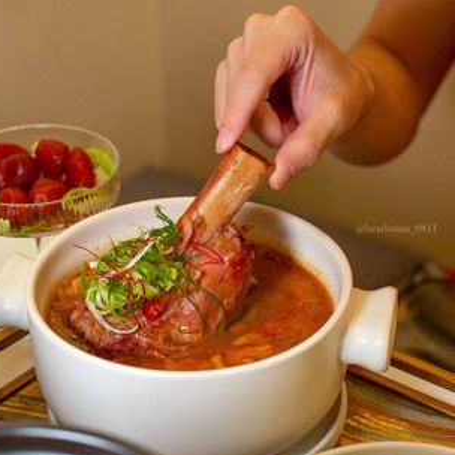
> distance from camera to the glass bowl (centimetres)?
107.2cm
> The braised meat — depth (centimetres)?
87.4cm
> How far into the scene is the white ceramic pot near (198, 395), counting from the camera (centimetres)?
78.3cm
> Which sits further from the lens, point (300, 87) or point (220, 446)?
Point (300, 87)
> How far is the microgreen garnish near (135, 276) from where the picture was taken (centimetres)?
86.1cm
> How far into the scene is point (304, 416), counting from the camera (centimetres)?
82.3cm
> Estimate the camera's range to point (246, 157). (Unit: centimetres)
88.3cm
